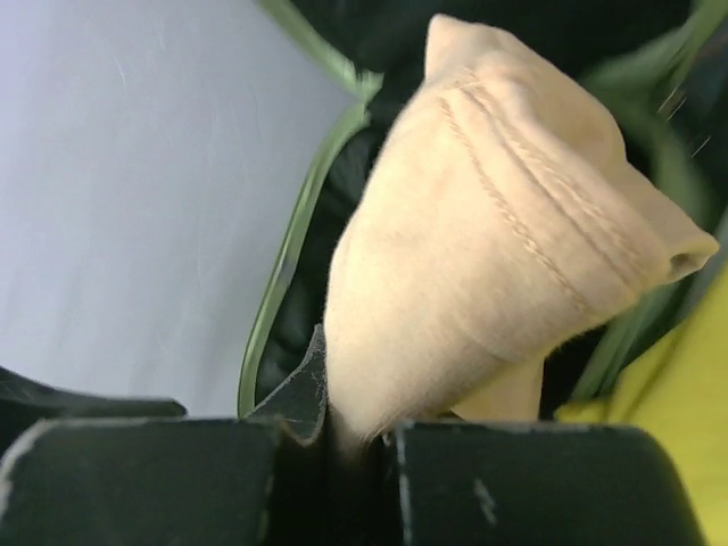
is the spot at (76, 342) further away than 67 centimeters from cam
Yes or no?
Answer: no
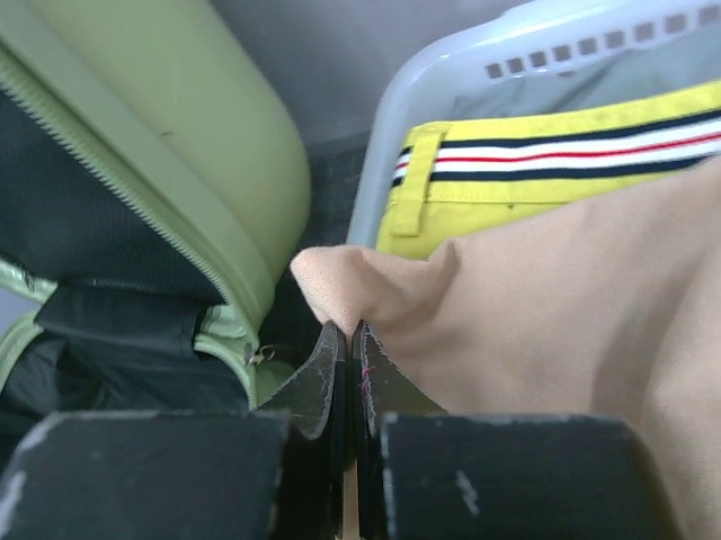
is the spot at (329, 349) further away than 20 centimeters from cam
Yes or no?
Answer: no
